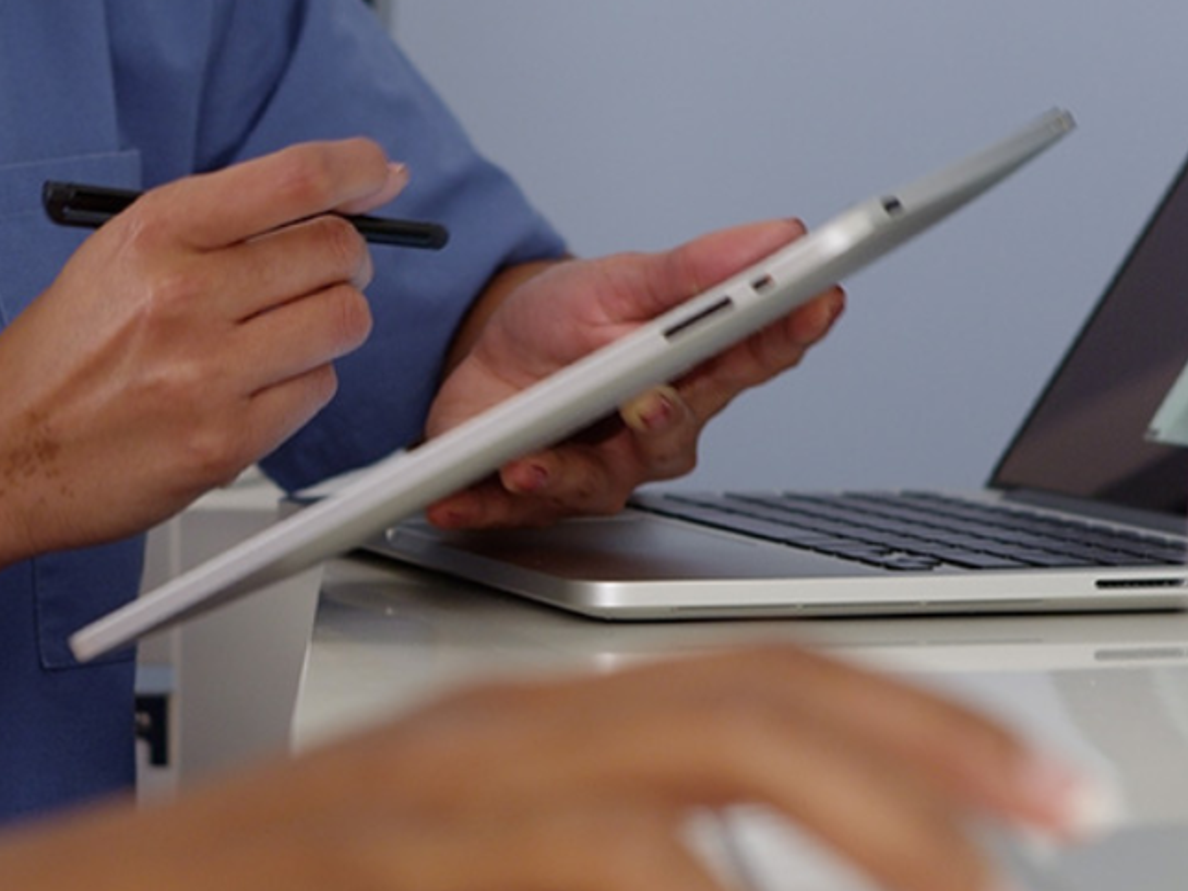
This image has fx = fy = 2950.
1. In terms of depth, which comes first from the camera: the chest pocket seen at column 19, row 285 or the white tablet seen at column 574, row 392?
The white tablet
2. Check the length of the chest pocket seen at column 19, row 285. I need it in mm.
134 mm
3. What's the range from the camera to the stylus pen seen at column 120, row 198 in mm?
687 mm
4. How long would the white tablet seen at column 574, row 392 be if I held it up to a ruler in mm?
225 mm
